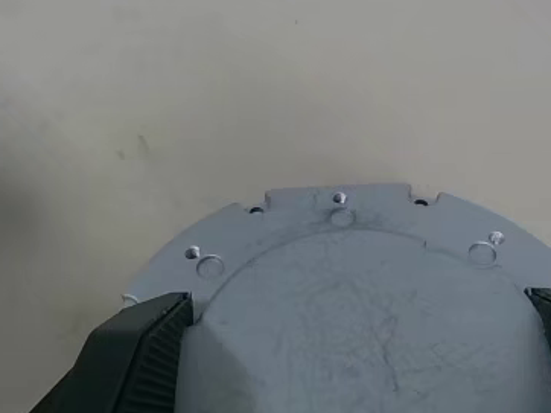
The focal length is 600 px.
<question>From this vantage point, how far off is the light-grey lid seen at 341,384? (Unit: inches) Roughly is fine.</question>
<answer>Around 3 inches.</answer>
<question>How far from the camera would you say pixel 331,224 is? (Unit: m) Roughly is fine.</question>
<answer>Around 0.11 meters.</answer>
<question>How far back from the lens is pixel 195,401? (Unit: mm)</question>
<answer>Around 83 millimeters.</answer>
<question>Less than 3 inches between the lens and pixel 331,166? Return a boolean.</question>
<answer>False</answer>
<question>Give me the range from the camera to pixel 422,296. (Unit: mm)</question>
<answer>Around 93 millimeters.</answer>
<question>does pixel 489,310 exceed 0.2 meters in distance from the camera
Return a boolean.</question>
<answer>False</answer>
